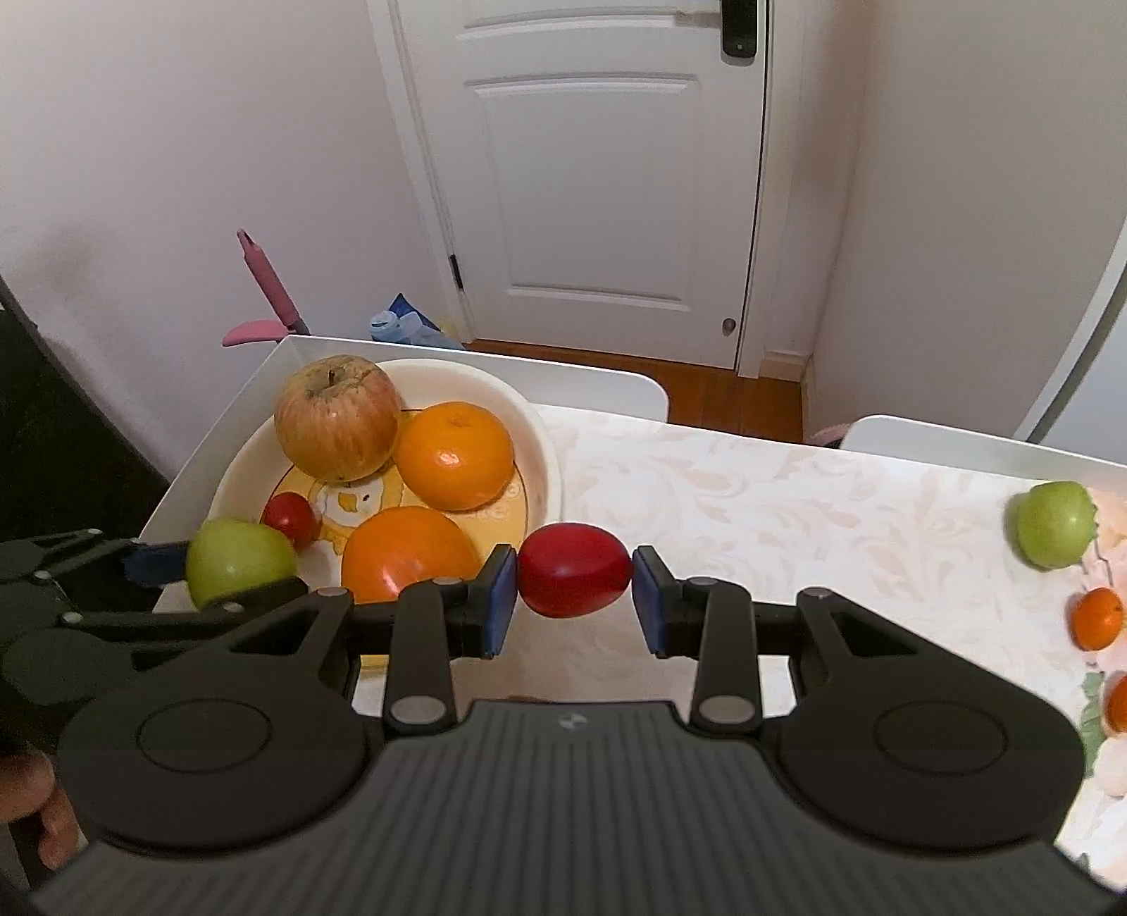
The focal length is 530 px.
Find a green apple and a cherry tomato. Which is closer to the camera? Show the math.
Green apple: pixel (232, 554), depth ≈ 17.7 cm
Cherry tomato: pixel (573, 567), depth ≈ 13.3 cm
Depths: 13.3 < 17.7
Closer: cherry tomato
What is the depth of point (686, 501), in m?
0.269
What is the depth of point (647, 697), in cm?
20.7
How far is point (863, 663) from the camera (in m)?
0.061
